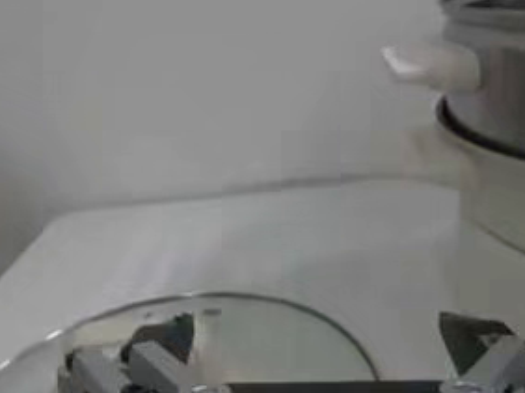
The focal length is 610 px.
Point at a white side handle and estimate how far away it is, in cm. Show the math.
Location: (436, 64)
Edge pixels: (388, 67), (479, 67)
Apparent size = 479 - 388 = 91 px
True size ≈ 4.9 cm
Distance from the camera = focal length × true size / apparent size = 610 × 4.9 / 91 = 32.8 cm
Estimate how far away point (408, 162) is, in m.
0.38
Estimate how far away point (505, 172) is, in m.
0.31
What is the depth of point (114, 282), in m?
0.56
